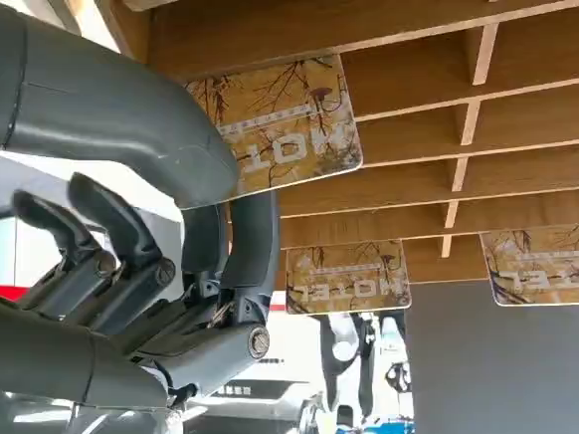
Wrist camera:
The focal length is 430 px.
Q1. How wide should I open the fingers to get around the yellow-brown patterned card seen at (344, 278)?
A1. The real width of the yellow-brown patterned card seen at (344, 278) is roughly 1.2 in.

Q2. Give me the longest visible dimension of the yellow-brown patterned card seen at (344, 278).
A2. The span of the yellow-brown patterned card seen at (344, 278) along its longest direction is 2.0 in.

